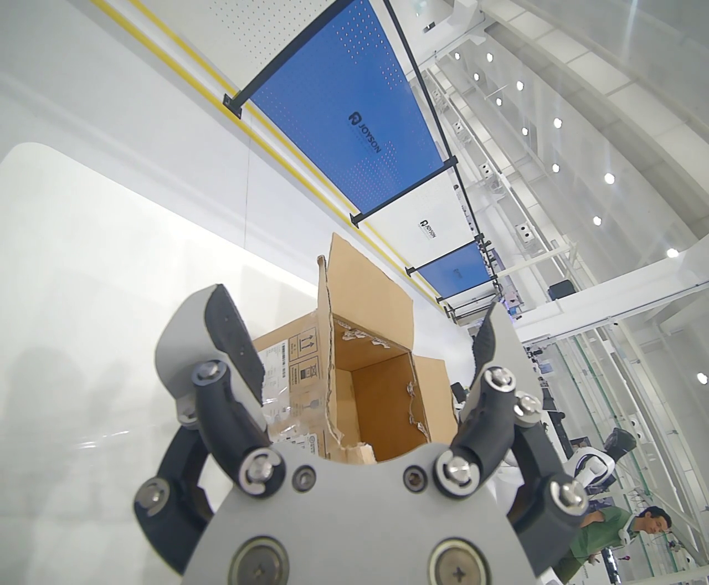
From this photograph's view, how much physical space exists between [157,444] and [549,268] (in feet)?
28.998

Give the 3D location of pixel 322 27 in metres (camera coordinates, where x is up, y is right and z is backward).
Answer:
(1.530, -0.226, -1.442)

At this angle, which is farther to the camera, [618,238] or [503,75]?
[503,75]

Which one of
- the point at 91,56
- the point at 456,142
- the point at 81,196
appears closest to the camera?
the point at 81,196

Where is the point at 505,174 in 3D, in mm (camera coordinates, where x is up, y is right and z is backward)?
(3699, 4534, -8113)

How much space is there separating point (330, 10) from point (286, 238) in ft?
4.287

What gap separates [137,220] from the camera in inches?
13.71

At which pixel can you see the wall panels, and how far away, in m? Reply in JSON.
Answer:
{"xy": [355, 127], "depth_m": 1.992}

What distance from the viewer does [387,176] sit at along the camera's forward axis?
242.2 centimetres

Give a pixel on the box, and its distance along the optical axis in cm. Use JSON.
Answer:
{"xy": [294, 383], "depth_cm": 30.7}

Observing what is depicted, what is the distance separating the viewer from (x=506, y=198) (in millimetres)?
7799

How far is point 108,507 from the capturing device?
218mm

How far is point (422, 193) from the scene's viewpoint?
8.746ft

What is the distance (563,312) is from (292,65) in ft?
23.000

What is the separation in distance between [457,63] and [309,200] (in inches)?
413.90

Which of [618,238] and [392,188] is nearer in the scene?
[392,188]

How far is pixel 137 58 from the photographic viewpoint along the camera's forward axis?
3.979 ft

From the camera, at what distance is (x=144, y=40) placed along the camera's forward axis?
1290 millimetres

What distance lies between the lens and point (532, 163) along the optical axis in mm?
8005
